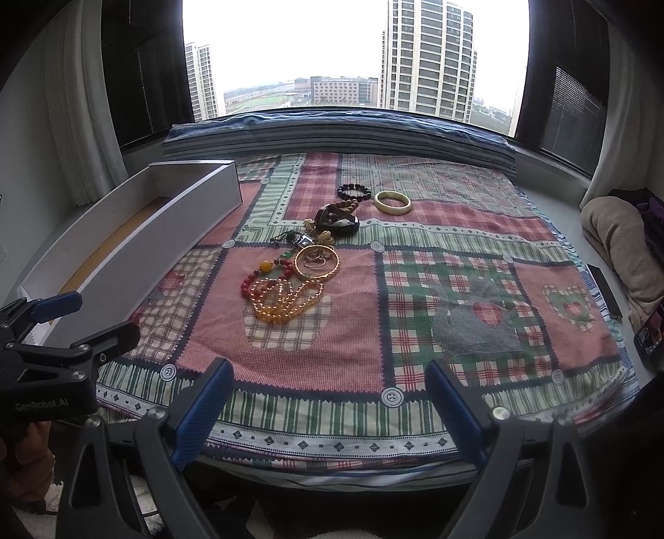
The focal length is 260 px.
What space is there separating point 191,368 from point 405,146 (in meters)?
0.74

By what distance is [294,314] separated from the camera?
12.12 inches

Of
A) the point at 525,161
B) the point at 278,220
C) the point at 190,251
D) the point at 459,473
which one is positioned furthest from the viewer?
the point at 525,161

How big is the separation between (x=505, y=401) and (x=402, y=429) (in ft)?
0.42

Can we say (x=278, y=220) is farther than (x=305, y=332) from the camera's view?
Yes

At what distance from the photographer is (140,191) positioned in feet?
1.63

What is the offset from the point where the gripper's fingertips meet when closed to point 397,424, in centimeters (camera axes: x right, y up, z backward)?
(6.5, -9.6, -8.5)

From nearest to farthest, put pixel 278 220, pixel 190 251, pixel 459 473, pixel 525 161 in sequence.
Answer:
pixel 459 473 < pixel 190 251 < pixel 278 220 < pixel 525 161

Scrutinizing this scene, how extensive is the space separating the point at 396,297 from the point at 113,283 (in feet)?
1.28

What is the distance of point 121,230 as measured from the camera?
0.46 m

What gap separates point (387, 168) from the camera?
1.988 feet

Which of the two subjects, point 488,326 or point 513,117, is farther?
point 513,117

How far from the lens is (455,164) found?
2.047ft

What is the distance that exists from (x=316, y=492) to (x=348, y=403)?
10.5cm

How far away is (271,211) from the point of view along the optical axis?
0.47 m

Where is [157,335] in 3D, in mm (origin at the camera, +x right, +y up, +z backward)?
(-224, -64, -277)

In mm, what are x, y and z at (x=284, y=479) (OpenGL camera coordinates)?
(-42, -184, -190)

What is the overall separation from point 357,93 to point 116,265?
0.83 metres

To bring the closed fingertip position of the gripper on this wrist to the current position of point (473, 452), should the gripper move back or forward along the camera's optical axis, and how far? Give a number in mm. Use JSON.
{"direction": "back", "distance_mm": 67}

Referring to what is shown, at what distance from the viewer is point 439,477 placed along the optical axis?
0.18 m

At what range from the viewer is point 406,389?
0.24m

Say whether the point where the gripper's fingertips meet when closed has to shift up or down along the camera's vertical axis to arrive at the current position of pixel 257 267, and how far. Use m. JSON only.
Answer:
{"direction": "up", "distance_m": 0.065}

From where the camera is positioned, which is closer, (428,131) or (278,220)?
(278,220)

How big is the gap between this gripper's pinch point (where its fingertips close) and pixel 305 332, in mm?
166

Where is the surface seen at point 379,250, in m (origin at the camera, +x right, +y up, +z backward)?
(0.079, 0.057, -0.388)

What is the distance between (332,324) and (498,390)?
0.21 m

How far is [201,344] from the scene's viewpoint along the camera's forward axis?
0.28 meters
